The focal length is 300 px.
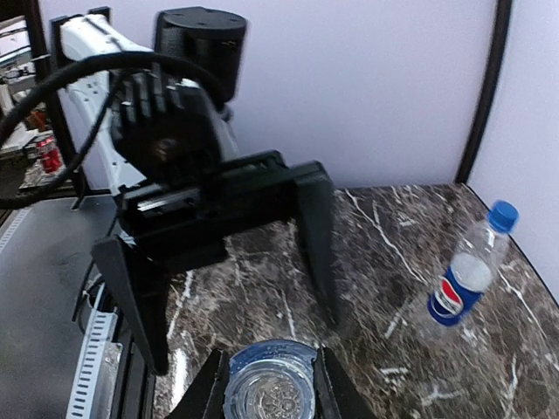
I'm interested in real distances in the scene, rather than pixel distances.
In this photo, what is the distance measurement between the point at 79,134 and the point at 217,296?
1.579ft

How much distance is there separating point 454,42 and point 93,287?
0.88 meters

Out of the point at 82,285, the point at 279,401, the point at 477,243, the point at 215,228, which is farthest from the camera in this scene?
the point at 82,285

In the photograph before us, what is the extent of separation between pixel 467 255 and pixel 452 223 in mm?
341

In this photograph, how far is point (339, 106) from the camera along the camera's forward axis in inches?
23.38

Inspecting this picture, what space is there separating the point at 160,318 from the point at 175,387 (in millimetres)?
239

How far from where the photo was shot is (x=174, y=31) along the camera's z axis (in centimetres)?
15.1

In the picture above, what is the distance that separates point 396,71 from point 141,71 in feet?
1.99

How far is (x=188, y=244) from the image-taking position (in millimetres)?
182

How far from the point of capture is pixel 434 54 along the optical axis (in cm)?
52.7

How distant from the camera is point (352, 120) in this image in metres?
0.61

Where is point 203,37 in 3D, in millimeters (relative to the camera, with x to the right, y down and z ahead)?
(-40, -100, 152)

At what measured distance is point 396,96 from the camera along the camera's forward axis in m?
0.58

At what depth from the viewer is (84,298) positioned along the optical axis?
421mm

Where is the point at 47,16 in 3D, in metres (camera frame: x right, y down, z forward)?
(-0.450, -0.391, 0.396)

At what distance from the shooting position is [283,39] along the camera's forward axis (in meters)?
0.50

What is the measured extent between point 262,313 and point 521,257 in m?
0.55

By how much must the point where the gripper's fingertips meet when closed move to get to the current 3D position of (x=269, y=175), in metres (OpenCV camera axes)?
(-0.001, -0.071, 0.066)

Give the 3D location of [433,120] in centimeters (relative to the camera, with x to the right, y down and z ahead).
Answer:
(39.1, -21.5, 62.7)

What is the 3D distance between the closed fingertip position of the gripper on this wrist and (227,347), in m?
0.32

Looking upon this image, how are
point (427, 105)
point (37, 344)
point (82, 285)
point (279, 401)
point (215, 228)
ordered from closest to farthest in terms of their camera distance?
point (279, 401)
point (215, 228)
point (37, 344)
point (82, 285)
point (427, 105)

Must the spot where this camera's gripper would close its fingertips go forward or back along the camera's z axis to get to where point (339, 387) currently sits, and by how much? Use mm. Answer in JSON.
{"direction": "back", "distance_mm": 25}

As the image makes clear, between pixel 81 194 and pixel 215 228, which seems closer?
pixel 215 228

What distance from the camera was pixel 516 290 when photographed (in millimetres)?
413

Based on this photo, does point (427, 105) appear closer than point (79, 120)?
No

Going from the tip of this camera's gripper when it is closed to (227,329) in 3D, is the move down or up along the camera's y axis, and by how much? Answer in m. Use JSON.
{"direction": "down", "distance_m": 0.116}

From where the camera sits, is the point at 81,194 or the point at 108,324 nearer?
the point at 108,324
